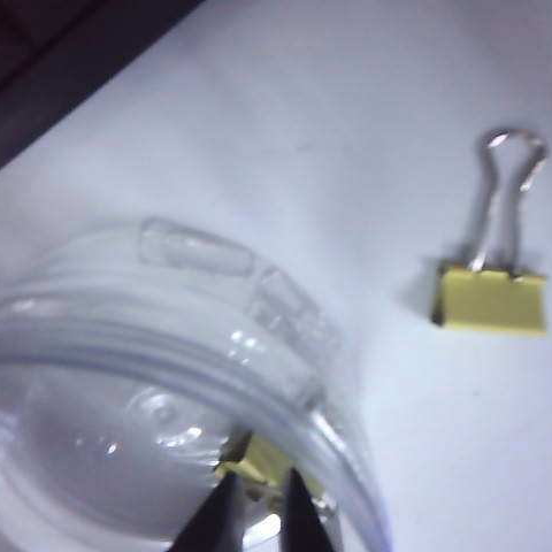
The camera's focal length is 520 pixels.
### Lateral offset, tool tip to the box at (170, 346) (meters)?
left by 0.028 m

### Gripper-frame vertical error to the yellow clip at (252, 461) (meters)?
down by 0.030 m

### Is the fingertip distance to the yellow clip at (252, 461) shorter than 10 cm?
yes

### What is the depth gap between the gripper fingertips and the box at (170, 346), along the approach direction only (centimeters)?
approximately 4.1 cm

